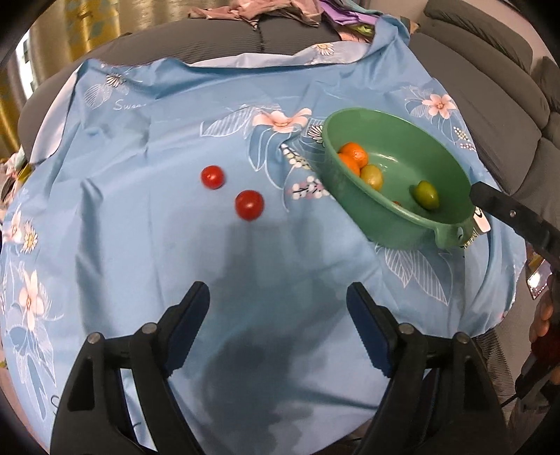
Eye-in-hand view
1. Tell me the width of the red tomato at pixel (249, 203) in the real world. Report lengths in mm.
About 29 millimeters across.
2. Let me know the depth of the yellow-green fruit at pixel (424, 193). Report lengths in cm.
About 24.0 centimeters.
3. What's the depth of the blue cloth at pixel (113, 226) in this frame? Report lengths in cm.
Its depth is about 20.4 centimeters.
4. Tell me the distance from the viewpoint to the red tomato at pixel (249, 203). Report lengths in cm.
Close to 21.0 centimeters.
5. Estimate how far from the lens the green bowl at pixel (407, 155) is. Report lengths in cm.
The green bowl at pixel (407, 155) sits about 27.8 centimeters away.
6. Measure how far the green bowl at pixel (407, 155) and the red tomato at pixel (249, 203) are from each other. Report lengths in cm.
About 25.3 centimeters, straight-line.
